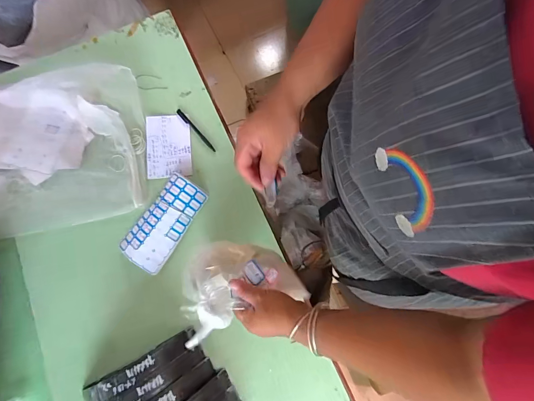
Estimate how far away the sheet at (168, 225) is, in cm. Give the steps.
Edge pixels: (194, 183), (133, 264)
Real size across the view ~ 22.1 cm
Apparent size = sqrt((194 - 133)**2 + (264 - 183)**2) = 101 px
Focal length ~ 310 px
Depth = focal length * real size / apparent size = 310 * 22.1 / 101 = 67.8 cm
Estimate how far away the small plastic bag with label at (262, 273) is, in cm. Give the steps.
Edge pixels: (185, 346), (310, 294)
Real size across the view ~ 22.2 cm
Apparent size = sqrt((310 - 185)**2 + (346 - 294)**2) = 135 px
Depth = focal length * real size / apparent size = 310 * 22.2 / 135 = 51.0 cm
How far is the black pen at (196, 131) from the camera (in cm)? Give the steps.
Edge pixels: (177, 109), (215, 151)
Real size across the view ~ 13.7 cm
Apparent size = sqrt((215 - 177)**2 + (151 - 109)**2) = 57 px
Depth = focal length * real size / apparent size = 310 * 13.7 / 57 = 74.5 cm
